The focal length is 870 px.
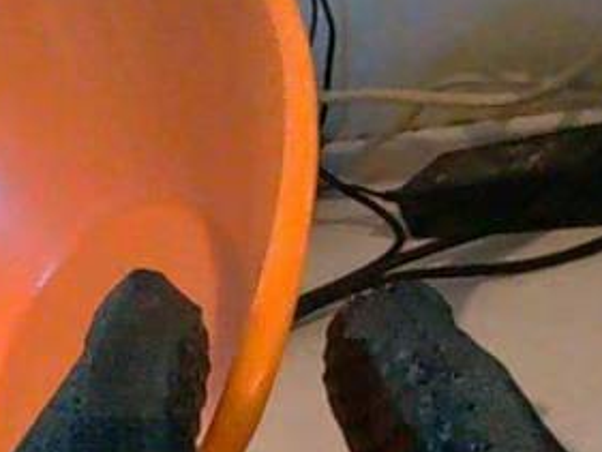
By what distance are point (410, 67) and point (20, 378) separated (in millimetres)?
366

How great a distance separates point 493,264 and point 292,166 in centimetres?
33.5

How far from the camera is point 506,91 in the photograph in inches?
19.04

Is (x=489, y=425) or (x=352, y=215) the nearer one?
(x=489, y=425)

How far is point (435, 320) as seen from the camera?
8.9 cm

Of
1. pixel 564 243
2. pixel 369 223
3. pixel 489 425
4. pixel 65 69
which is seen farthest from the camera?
pixel 369 223

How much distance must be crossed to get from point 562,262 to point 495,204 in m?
0.061

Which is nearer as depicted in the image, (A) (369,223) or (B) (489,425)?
(B) (489,425)

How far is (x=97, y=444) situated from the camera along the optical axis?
6.6 cm

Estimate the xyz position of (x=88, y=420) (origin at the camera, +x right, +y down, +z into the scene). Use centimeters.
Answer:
(-1.7, 1.6, 6.8)

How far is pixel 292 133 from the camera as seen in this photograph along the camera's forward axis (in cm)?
10.3

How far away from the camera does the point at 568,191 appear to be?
0.424 meters

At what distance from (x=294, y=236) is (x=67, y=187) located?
145 millimetres

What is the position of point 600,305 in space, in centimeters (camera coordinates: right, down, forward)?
(11.9, 3.2, 35.7)

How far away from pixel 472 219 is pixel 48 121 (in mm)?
288

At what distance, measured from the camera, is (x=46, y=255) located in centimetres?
23.6

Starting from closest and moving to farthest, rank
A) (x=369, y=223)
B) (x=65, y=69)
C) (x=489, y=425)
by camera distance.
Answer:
(x=489, y=425) → (x=65, y=69) → (x=369, y=223)

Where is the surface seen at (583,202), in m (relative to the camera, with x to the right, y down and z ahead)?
(0.132, -0.011, 0.420)

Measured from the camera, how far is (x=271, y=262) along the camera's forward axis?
9.6 centimetres

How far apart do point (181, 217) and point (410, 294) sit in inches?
4.29

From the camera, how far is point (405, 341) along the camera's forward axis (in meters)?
0.085

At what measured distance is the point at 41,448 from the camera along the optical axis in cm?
6.6
